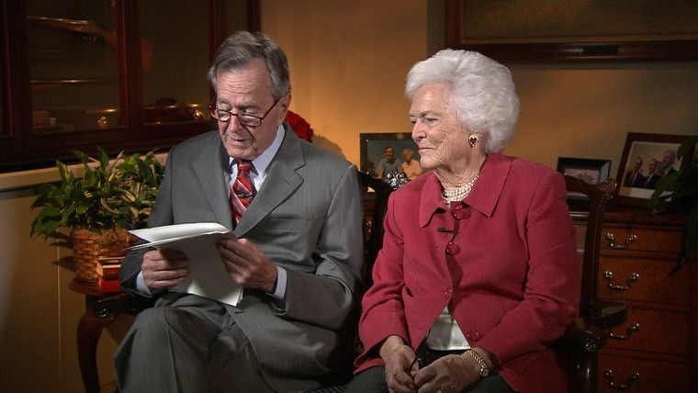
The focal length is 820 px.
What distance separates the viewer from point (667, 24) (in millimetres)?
3455

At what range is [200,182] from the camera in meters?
2.40

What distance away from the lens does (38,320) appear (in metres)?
2.79

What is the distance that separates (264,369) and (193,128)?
6.00ft

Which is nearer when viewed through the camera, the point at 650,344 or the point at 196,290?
the point at 196,290

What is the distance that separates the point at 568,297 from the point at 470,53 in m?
0.69

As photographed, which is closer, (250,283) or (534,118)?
(250,283)

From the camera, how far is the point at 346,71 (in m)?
3.94

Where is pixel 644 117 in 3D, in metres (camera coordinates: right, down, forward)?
(1.29, -0.35, 3.59)

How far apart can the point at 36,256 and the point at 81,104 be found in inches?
25.7

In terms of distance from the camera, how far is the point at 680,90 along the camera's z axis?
3.54 m

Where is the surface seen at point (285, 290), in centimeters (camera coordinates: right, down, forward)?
(-17, 25, 220)

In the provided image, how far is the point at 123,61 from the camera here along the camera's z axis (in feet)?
10.9

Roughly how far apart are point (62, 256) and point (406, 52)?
181 centimetres

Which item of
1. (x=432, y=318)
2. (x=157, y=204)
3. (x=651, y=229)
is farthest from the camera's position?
(x=651, y=229)

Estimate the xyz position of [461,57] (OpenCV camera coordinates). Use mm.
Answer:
(299, -369, 2188)

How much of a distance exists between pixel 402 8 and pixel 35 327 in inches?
83.5

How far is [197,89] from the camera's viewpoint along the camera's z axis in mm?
3840

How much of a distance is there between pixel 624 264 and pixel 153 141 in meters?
2.00

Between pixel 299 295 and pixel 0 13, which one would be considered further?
pixel 0 13

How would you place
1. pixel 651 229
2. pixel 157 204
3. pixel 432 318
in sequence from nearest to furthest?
pixel 432 318 < pixel 157 204 < pixel 651 229

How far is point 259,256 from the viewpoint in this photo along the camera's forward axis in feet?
6.97

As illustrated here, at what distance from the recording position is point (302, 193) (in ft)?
7.75
